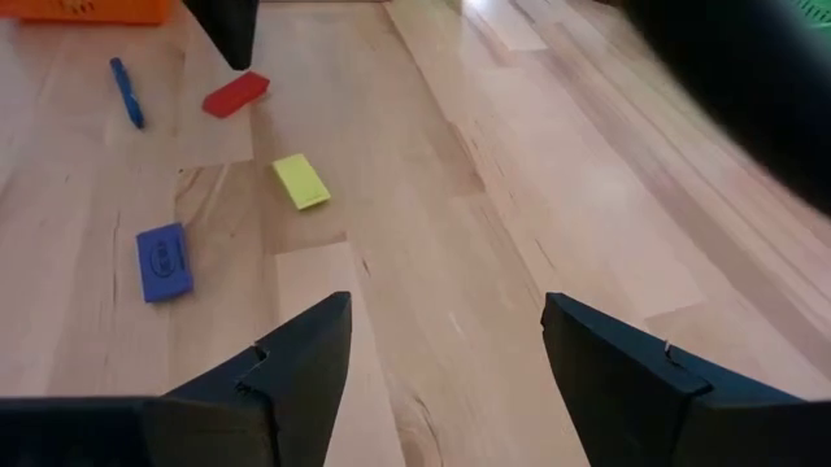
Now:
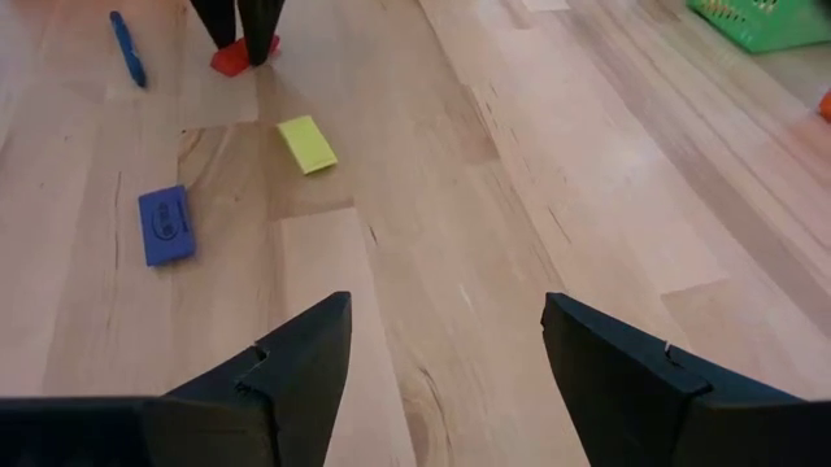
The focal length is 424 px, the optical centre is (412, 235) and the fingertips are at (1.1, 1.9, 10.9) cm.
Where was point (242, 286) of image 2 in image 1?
[238, 320]
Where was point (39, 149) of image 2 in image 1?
[40, 189]
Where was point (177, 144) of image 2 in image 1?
[174, 183]
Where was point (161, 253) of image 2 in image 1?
[159, 290]
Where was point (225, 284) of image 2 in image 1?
[221, 319]
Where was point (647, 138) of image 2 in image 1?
[626, 169]
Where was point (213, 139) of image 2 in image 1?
[210, 178]
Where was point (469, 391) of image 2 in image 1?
[462, 418]
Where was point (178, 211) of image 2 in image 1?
[176, 248]
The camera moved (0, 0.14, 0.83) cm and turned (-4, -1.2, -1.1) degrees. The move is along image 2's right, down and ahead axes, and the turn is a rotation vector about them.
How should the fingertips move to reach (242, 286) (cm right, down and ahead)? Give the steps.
Match in image 1: (238, 320)
Lens distortion: small
With the camera's turn undone = (238, 320) rotated by (4, 1.2, 1.1) degrees = (249, 286)
Shift in x = 249 - 242 = 7 px, too small to triangulate
Depth ~ 19.8 cm
Right of the camera = (x - centre x) * depth / focal length = (242 - 412) * 19.8 / 424 = -7.9 cm
Down from the camera = (y - centre y) * depth / focal length = (286 - 235) * 19.8 / 424 = 2.4 cm
From the fingertips = (right, down, depth) - fingertips = (-7.9, 2.4, 19.8) - (1.1, 1.9, 10.9) = (-9.0, 0.5, 8.9) cm
Would closing now pinch that exact spot? no
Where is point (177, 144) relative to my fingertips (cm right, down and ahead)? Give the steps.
Match in image 1: (174, 183)
Lens distortion: small
With the camera's turn undone = (174, 183) rotated by (4, 1.2, 1.1) degrees = (184, 149)
Shift in x = 184 - 177 = 7 px, too small to triangulate
Depth ~ 24.6 cm
Right of the camera = (x - centre x) * depth / focal length = (177 - 412) * 24.6 / 424 = -13.6 cm
Down from the camera = (y - centre y) * depth / focal length = (144 - 235) * 24.6 / 424 = -5.3 cm
From the fingertips = (right, down, depth) - fingertips = (-13.6, -5.3, 24.6) - (1.1, 1.9, 10.9) = (-14.7, -7.2, 13.7) cm
Would closing now pinch that exact spot? no
